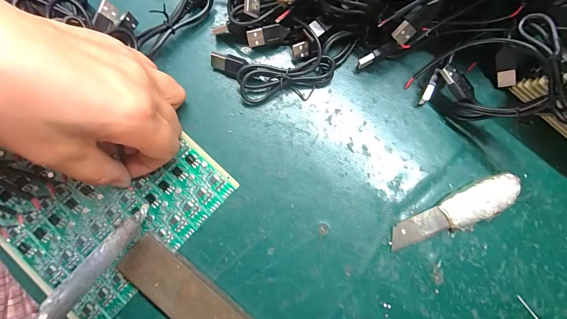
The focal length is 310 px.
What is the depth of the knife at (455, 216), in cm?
22.4
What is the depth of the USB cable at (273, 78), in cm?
23.8
